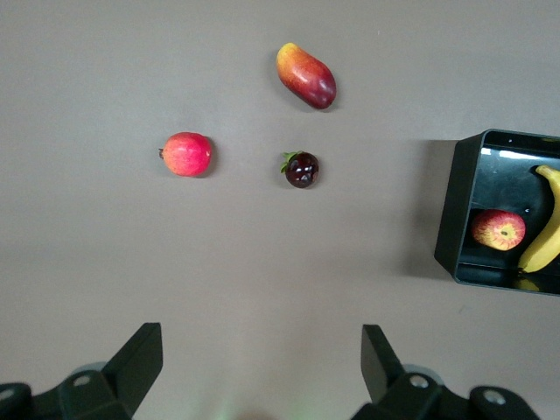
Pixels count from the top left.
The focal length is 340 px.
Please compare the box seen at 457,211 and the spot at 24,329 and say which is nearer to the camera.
the box seen at 457,211
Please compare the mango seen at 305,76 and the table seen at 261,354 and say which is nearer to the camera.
the mango
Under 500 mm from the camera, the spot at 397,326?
no
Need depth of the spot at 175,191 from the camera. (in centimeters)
about 62.7 cm
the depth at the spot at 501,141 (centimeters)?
about 56.0 cm
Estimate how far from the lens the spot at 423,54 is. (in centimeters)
about 57.8 cm
